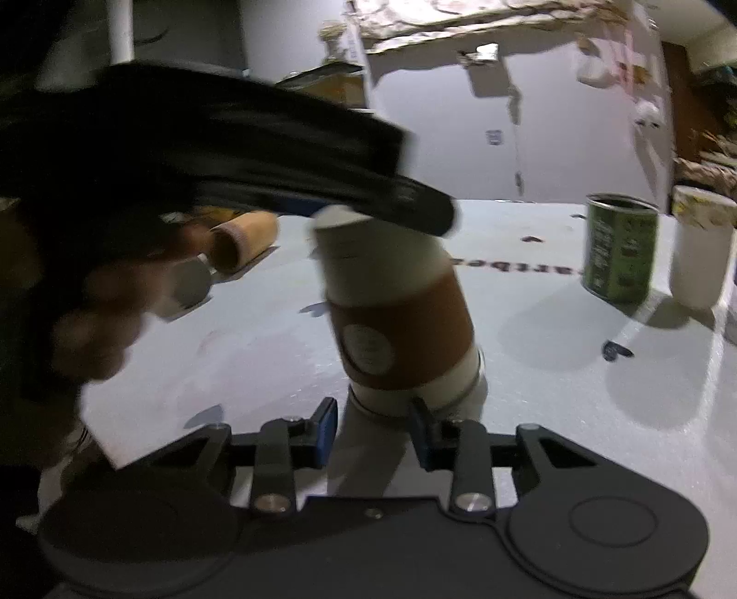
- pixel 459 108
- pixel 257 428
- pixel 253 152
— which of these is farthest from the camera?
pixel 459 108

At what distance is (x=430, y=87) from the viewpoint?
103.9 centimetres

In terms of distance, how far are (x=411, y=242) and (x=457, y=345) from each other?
5.4cm

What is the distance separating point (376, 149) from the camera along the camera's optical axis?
6.9 cm

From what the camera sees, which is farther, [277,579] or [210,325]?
[210,325]

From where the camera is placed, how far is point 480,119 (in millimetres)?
1029

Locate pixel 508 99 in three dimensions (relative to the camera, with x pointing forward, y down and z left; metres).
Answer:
(0.942, -0.763, -0.457)

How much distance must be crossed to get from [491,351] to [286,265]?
0.32 m

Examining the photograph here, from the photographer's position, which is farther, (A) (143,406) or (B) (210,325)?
(B) (210,325)

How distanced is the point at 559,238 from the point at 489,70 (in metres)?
0.93

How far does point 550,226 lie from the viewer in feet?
1.46

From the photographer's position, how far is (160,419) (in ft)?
0.66

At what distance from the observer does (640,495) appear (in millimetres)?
46

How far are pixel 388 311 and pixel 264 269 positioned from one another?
1.163ft

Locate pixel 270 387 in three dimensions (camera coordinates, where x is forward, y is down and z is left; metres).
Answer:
(0.220, 0.045, 0.071)

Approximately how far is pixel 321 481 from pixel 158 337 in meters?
0.28

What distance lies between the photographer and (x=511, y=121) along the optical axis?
98.2 centimetres

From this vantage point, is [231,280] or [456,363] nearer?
[456,363]

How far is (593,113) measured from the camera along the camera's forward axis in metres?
0.81

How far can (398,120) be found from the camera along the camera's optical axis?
1.17 metres

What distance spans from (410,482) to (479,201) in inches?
23.62

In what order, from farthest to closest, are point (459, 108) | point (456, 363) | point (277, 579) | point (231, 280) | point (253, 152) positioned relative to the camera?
point (459, 108) → point (231, 280) → point (456, 363) → point (253, 152) → point (277, 579)

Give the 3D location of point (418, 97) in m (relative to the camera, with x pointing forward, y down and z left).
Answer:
(1.082, -0.831, -0.157)
